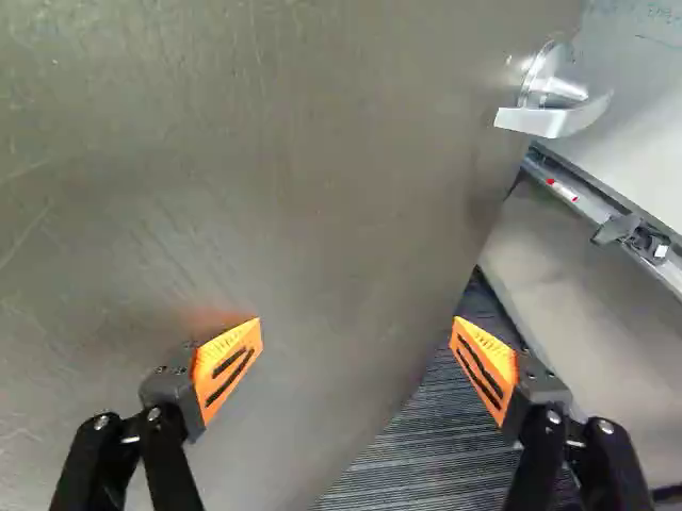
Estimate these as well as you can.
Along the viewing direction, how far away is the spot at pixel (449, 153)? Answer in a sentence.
The camera is separated from the spot at pixel (449, 153) by 22.9 cm.
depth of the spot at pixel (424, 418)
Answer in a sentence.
The spot at pixel (424, 418) lies at roughly 97.3 cm from the camera.
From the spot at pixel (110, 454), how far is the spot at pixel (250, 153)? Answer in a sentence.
The real-world distance between the spot at pixel (110, 454) and the spot at pixel (250, 153) is approximately 13.5 cm.
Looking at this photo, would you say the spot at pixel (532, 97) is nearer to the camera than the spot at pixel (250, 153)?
No.
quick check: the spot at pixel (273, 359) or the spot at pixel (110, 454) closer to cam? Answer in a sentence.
Of the spot at pixel (273, 359) and the spot at pixel (110, 454), the camera is closer to the spot at pixel (110, 454).
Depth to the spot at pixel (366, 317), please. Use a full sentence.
The camera's distance to the spot at pixel (366, 317) comes out to 30.4 cm.
